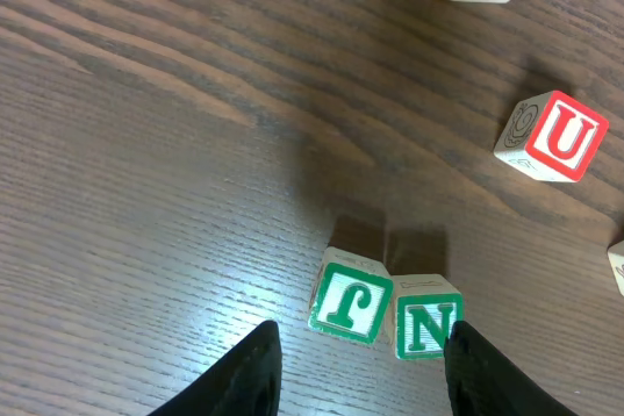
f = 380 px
Q: To get to the block at [552, 135], must the cube at [351, 294] move right or left in the picture?
A: Right.
Q: Does the cube at [351, 294] span less than 1.6cm in width? (yes/no)
A: No.
Q: Image question: is the block at [552, 135] up or down from the cube at [351, 294]?
A: Up.
